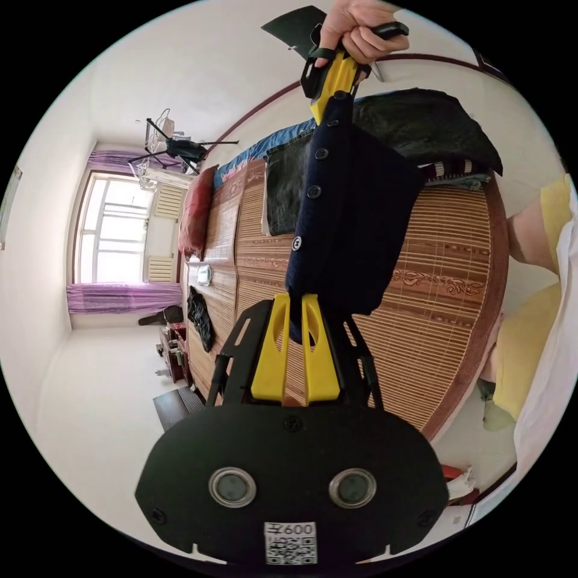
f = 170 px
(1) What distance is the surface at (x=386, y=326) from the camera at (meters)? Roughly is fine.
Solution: 0.4
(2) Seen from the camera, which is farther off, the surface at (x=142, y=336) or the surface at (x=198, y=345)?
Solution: surface at (x=142, y=336)
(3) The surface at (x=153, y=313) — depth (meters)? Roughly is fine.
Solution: 3.5
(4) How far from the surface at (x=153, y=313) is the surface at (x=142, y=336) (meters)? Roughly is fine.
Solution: 0.7
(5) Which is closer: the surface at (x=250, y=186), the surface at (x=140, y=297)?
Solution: surface at (x=250, y=186)
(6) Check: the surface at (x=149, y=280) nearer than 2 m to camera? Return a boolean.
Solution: False
